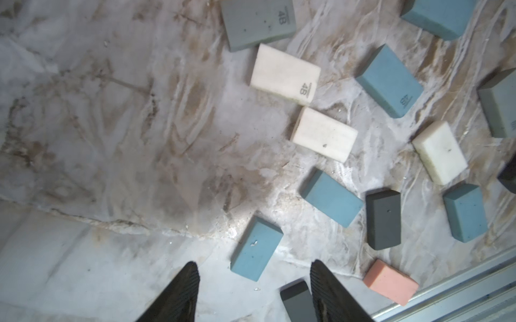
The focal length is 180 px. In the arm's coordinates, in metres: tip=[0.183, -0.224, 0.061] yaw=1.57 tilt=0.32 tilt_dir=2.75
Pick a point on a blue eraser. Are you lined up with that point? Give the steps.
Blue eraser: at (257, 248)
Where the gripper would land: (247, 223)
Error right in the image ~ 0.007 m
Error up in the image ~ -0.017 m
Image right, in the arm's axes = (cos(yaw), sin(yaw)) = (cos(1.57), sin(1.57)) = (0.001, 1.000)
Image up, in the arm's axes = (-sin(yaw), cos(yaw)) = (-1.000, 0.001)
Move = error right * image right + error up * image up = 0.007 * (0.001, 1.000) + (-0.017) * (-1.000, 0.001) = (0.017, 0.007) m
New position = tip + move = (0.183, -0.224) + (0.017, 0.007) = (0.200, -0.217) m
Length of the move = sqrt(0.017**2 + 0.007**2) = 0.018 m
Lined up (within 0.02 m)? 0.018 < 0.02, so yes
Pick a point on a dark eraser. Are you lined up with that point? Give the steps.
Dark eraser: at (296, 302)
Where the gripper would land: (247, 223)
Error right in the image ~ 0.040 m
Error up in the image ~ -0.067 m
Image right, in the arm's axes = (cos(yaw), sin(yaw)) = (cos(1.57), sin(1.57)) = (0.001, 1.000)
Image up, in the arm's axes = (-sin(yaw), cos(yaw)) = (-1.000, 0.001)
Move = error right * image right + error up * image up = 0.040 * (0.001, 1.000) + (-0.067) * (-1.000, 0.001) = (0.067, 0.040) m
New position = tip + move = (0.183, -0.224) + (0.067, 0.040) = (0.250, -0.184) m
Length of the move = sqrt(0.067**2 + 0.040**2) = 0.078 m
Lined up (within 0.02 m)? 0.078 >= 0.02, so no
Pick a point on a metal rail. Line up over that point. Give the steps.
Metal rail: at (460, 292)
Where the gripper would land: (247, 223)
Error right in the image ~ 0.216 m
Error up in the image ~ -0.083 m
Image right, in the arm's axes = (cos(yaw), sin(yaw)) = (cos(1.57), sin(1.57)) = (0.001, 1.000)
Image up, in the arm's axes = (-sin(yaw), cos(yaw)) = (-1.000, 0.001)
Move = error right * image right + error up * image up = 0.216 * (0.001, 1.000) + (-0.083) * (-1.000, 0.001) = (0.083, 0.216) m
New position = tip + move = (0.183, -0.224) + (0.083, 0.216) = (0.266, -0.008) m
Length of the move = sqrt(0.083**2 + 0.216**2) = 0.231 m
Already lined up (within 0.02 m)? 0.231 >= 0.02, so no
